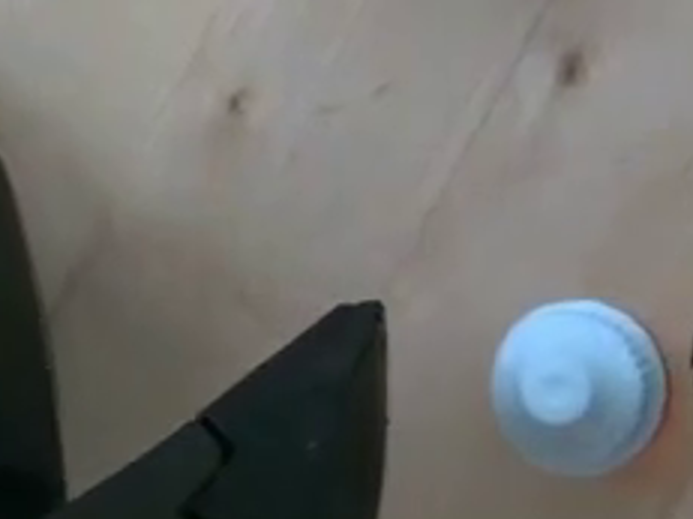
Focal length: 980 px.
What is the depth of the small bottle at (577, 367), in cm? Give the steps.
Physical span ≈ 1.7 cm
Opposite edges: (577, 301), (577, 478)
Span in the image = 478 − 301 = 177 px
Depth = focal length × physical span ÷ span in the image = 980 × 1.7 ÷ 177 = 9.4 cm
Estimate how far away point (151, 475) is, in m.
0.066
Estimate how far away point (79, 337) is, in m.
0.147
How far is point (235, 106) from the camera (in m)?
0.149
